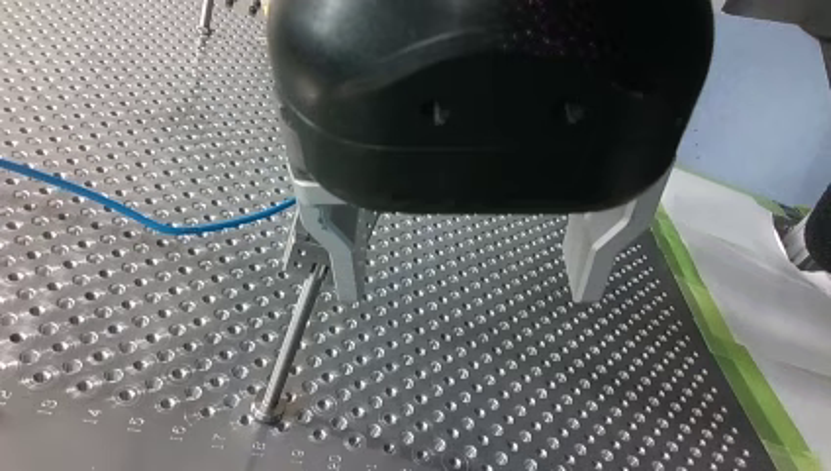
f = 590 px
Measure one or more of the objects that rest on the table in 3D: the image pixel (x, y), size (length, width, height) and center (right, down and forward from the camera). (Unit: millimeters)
metal post: [265, 409]; [12, 10, 106]; [-64, 57, 293] mm

